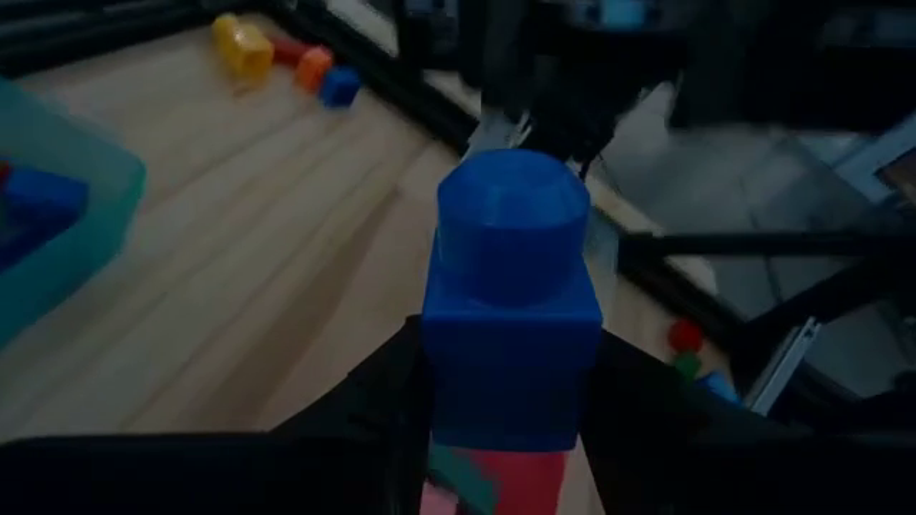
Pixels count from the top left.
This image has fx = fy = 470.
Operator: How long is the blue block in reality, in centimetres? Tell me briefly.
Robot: 6.1 cm.
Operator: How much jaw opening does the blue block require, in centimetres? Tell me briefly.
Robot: Close to 3.1 cm.
